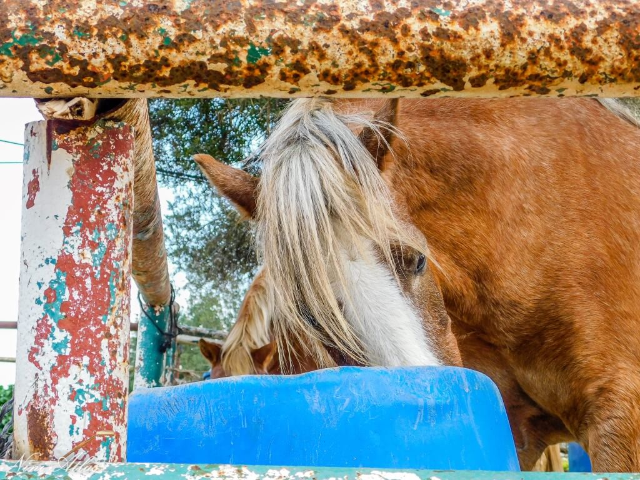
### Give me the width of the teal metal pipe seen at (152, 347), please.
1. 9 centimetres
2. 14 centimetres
1

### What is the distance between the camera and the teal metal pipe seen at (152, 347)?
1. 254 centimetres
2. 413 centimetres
1

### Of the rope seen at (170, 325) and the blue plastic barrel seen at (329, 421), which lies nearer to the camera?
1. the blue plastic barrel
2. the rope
1

